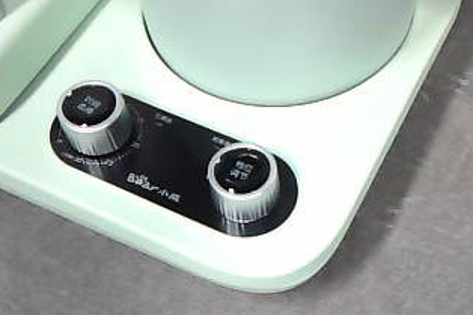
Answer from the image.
I'm curious, is the knob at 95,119 wider than 2 cm? Return a boolean.
=> true
On the screen, to get to the steel-lined pot at 262,36, which vertical direction does the knob need to take?
=> up
right or left: where does the knob have to go to get to the steel-lined pot at 262,36?
=> right
